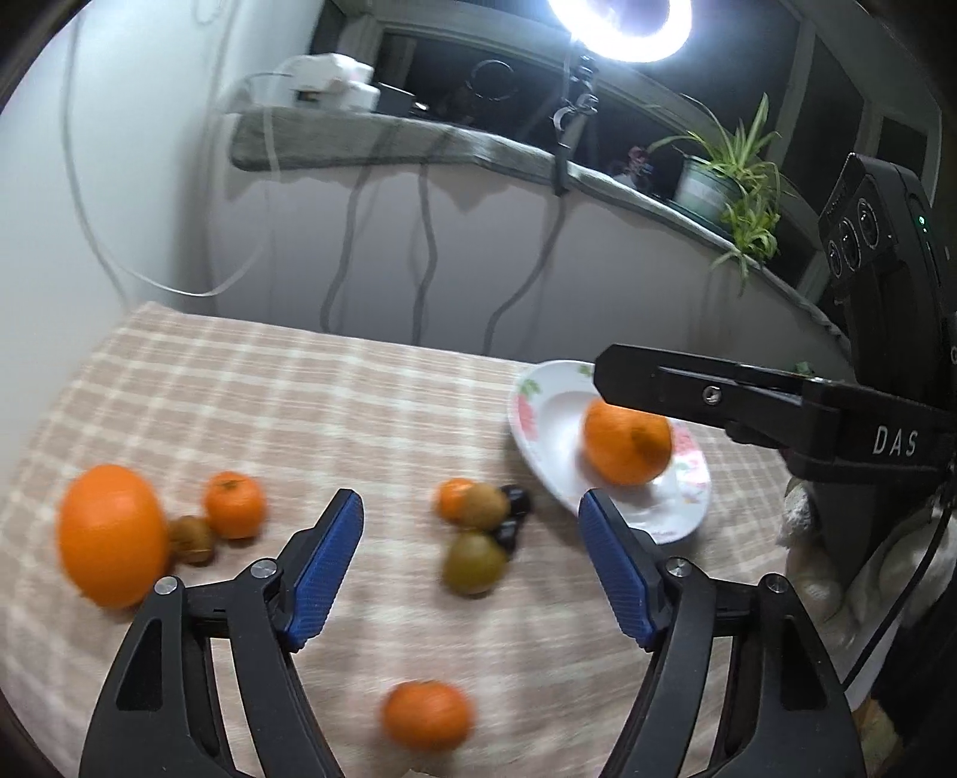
Operator: If the camera pans right, will the orange at column 626, row 444 drift toward the middle of the frame?
Robot: yes
Operator: If the aim is to nudge the orange at column 626, row 444 so it ends up further from the dark fruit at column 477, row 560, should the gripper contact the orange at column 626, row 444 on its right or left side from the camera's perspective?
Robot: left
